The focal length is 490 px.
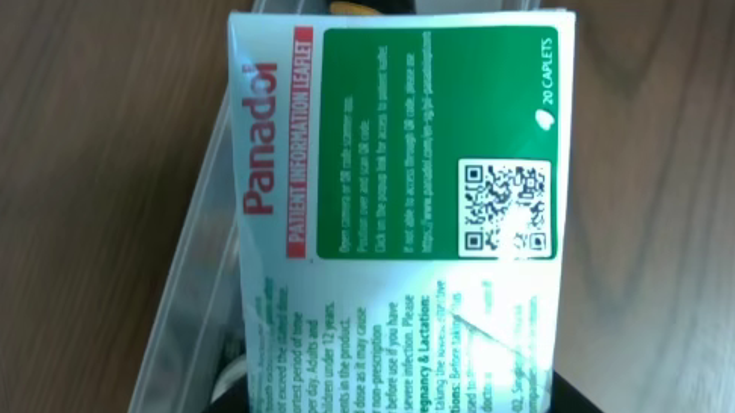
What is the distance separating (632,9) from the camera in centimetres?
30.3

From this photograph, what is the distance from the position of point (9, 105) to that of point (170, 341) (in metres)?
0.272

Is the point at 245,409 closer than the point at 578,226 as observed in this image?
Yes

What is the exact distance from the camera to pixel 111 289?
334mm

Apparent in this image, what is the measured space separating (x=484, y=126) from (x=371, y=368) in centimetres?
3.8

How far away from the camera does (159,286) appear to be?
32.8 cm

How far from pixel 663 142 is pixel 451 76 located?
0.892 feet

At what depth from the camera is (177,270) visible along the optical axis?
0.742ft

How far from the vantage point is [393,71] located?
0.070 m

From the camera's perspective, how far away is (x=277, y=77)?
7.2 centimetres

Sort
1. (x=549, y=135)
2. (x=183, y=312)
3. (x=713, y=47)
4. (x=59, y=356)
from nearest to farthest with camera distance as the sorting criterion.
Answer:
(x=549, y=135), (x=183, y=312), (x=713, y=47), (x=59, y=356)

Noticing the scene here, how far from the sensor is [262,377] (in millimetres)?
72

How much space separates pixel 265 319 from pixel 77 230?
333 millimetres

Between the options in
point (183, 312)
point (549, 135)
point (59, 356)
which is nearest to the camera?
point (549, 135)

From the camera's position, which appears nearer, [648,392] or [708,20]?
[648,392]

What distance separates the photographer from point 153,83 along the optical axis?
0.359 metres

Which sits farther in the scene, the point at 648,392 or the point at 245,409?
the point at 648,392

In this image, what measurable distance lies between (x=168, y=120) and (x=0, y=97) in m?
0.143

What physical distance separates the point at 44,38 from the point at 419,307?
0.430 metres

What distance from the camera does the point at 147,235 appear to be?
1.105ft

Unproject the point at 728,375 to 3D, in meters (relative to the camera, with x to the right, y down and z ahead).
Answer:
(0.196, 0.092, 0.255)

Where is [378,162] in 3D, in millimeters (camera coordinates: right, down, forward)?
(2, -6, 70)

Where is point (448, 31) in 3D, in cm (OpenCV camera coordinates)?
(1.2, -2.5, 7.0)
